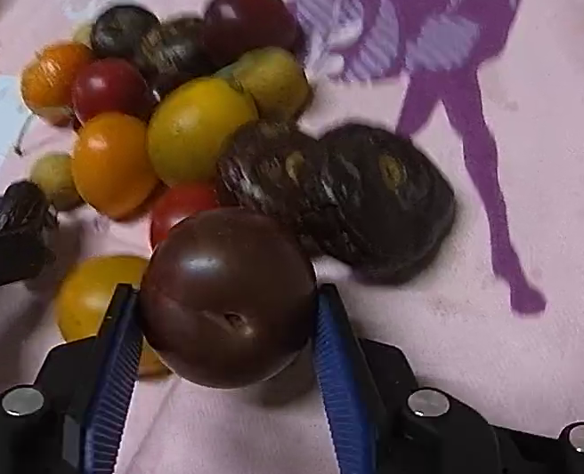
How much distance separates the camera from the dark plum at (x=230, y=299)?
Approximately 109 mm
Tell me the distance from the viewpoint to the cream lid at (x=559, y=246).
Can't see any cream lid
